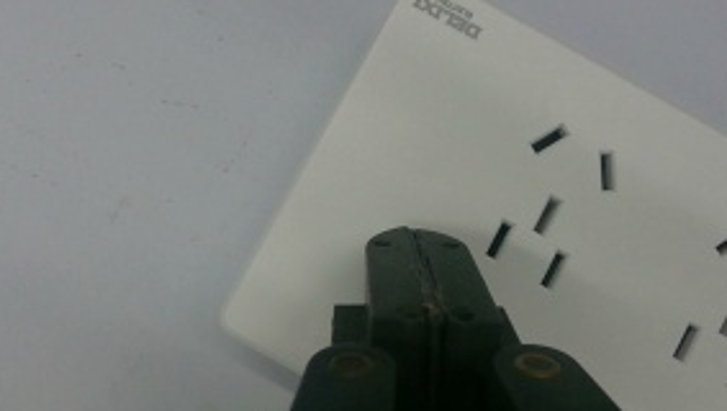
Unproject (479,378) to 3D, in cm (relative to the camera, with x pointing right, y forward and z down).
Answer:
(1.5, 7.3, 2.3)

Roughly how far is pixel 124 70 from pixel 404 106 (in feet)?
0.24

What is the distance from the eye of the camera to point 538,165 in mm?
115

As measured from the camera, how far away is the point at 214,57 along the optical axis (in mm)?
141

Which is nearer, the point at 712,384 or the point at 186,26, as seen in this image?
the point at 712,384

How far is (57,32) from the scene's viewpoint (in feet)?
0.46

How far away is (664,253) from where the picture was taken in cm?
11.3

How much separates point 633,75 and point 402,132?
0.227 ft

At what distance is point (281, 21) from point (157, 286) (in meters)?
0.07

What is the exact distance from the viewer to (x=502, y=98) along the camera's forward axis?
0.12 m

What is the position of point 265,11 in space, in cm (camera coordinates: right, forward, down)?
(-2.4, 14.3, -4.8)

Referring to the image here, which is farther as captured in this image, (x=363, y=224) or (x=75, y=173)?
(x=75, y=173)

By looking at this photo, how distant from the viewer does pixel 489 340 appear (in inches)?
2.87

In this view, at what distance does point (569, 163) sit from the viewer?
11.5 centimetres

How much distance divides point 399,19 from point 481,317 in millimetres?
70

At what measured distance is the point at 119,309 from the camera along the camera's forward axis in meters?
0.13

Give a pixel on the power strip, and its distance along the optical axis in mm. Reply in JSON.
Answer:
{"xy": [640, 232], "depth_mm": 114}

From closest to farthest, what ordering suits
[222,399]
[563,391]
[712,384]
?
[563,391]
[712,384]
[222,399]
